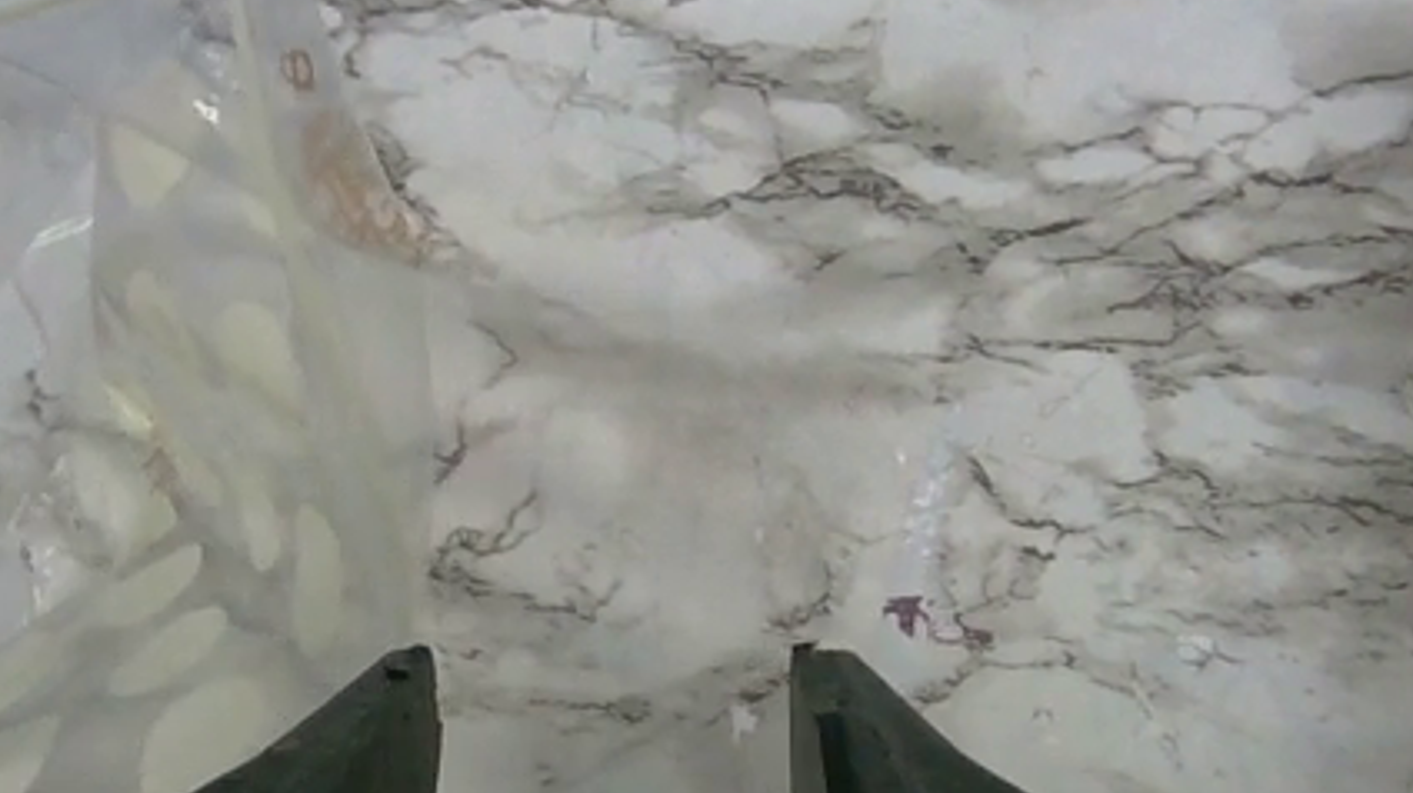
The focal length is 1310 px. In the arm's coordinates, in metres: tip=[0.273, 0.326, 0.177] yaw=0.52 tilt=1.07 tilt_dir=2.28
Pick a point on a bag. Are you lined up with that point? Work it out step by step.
Bag: pixel (94, 474)
Where the gripper would land if it went straight down: (876, 709)
Error right in the image ≈ -0.223 m
Error up in the image ≈ 0.070 m
Image right, in the arm's axes = (cos(yaw), sin(yaw)) = (cos(0.52), sin(0.52)) = (0.868, 0.497)
Image up, in the arm's axes = (-sin(yaw), cos(yaw)) = (-0.497, 0.868)
Move = error right × image right + error up × image up = -0.223 × (0.868, 0.497) + 0.070 × (-0.497, 0.868) = (-0.228, -0.050) m
Goal = tip + move = (0.273, 0.326) + (-0.228, -0.050) = (0.045, 0.276) m
Length of the move = √((-0.228)² + (-0.050)²) = 0.233 m
Lined up (within 0.02 m)? 0.233 ≥ 0.02, so no
